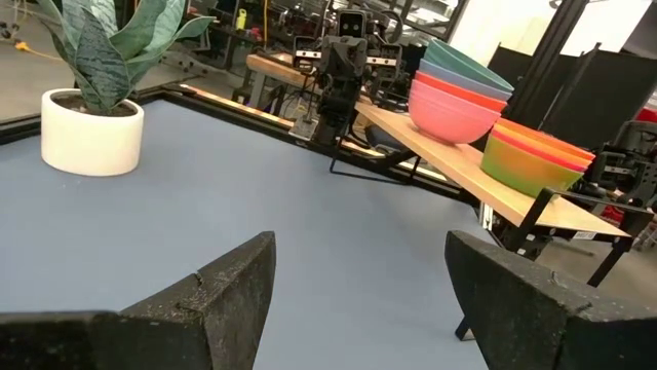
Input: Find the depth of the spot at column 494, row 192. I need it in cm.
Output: 35.6
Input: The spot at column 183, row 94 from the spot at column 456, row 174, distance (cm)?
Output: 65.3
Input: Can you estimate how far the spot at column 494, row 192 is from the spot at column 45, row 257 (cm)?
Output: 42.4
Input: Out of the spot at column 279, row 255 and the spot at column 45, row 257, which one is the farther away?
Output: spot at column 279, row 255
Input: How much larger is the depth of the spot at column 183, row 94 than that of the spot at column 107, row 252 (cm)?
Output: 46.8
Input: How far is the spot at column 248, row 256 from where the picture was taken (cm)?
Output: 8.3
